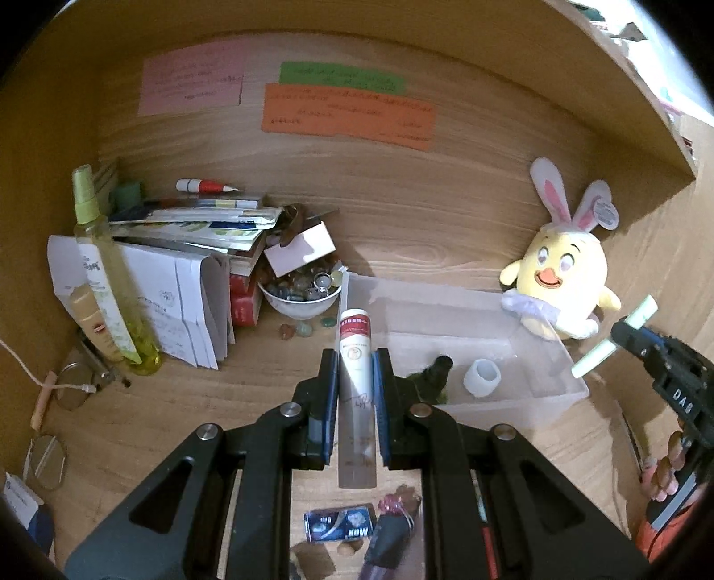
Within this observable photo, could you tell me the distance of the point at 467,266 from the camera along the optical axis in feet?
1.363

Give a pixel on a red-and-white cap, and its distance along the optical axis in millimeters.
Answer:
(207, 186), 277 millimeters

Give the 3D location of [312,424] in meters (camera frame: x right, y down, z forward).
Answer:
(-0.013, 0.040, 0.072)

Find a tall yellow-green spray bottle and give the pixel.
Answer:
[112, 286]

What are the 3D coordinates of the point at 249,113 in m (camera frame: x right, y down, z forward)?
(-0.123, -0.201, 0.250)

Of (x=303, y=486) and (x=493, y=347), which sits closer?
(x=303, y=486)

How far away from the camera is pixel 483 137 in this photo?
295 millimetres

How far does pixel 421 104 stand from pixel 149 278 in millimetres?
340

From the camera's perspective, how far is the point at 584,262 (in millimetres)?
279

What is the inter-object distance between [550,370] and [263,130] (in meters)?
0.436

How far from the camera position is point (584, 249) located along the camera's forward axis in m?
0.281

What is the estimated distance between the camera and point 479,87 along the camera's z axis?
0.828 ft

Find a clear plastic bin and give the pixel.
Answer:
(513, 402)

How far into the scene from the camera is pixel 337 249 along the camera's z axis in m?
0.370

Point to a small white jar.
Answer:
(482,377)

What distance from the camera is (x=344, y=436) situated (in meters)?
0.100

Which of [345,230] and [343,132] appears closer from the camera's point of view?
[343,132]

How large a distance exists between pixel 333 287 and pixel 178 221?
0.183 metres

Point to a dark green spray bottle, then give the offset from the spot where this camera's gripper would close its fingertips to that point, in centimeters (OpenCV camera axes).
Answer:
[431, 377], offset (5.4, 3.0, 5.7)

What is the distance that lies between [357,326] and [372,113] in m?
0.263

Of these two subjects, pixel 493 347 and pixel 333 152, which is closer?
pixel 333 152

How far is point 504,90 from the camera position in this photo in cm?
25.2
